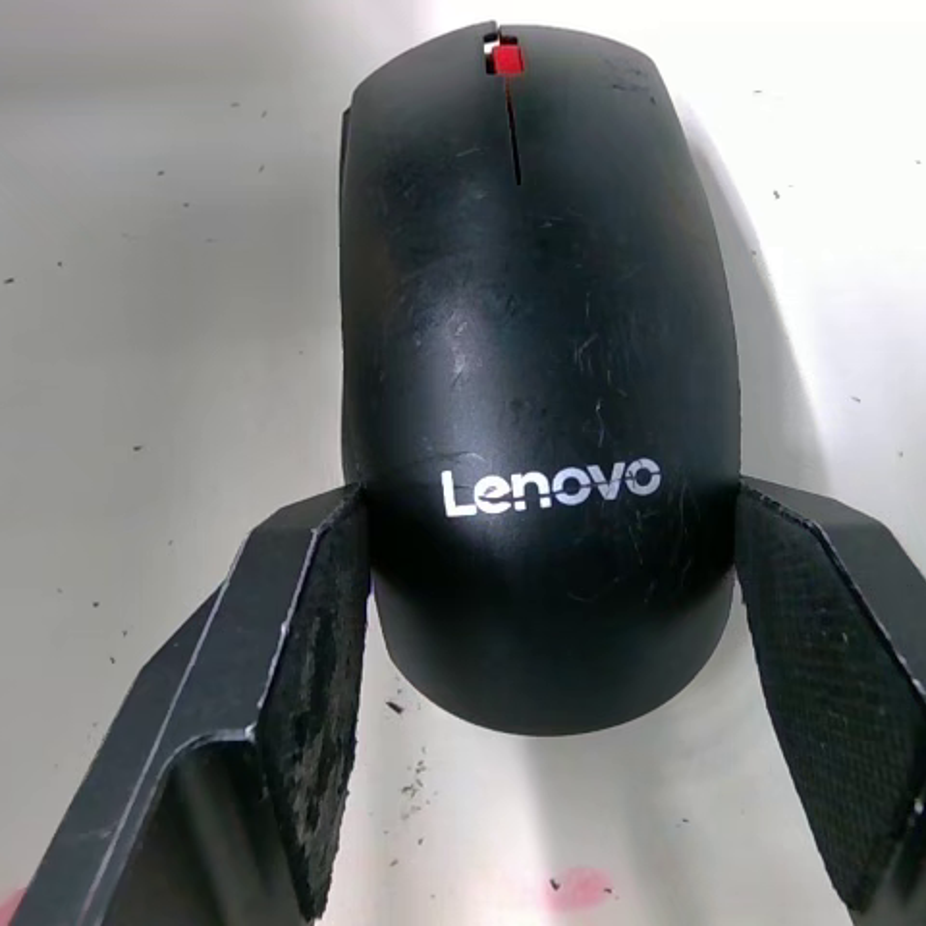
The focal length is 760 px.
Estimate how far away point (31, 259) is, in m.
0.14
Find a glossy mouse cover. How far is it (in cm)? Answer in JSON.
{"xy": [541, 390], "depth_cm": 9.0}
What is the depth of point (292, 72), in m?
0.16
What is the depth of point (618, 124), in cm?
11.1
